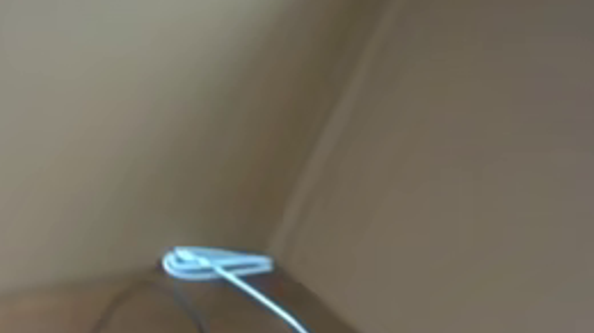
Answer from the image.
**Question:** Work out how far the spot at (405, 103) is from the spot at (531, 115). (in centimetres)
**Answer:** 18.9 centimetres.

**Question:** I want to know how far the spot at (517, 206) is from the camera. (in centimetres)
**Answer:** 99.6 centimetres.

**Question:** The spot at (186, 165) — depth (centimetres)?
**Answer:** 99.3 centimetres.

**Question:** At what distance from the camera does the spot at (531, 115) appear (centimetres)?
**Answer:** 98.8 centimetres.

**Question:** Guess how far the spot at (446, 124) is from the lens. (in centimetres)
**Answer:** 105.9 centimetres.

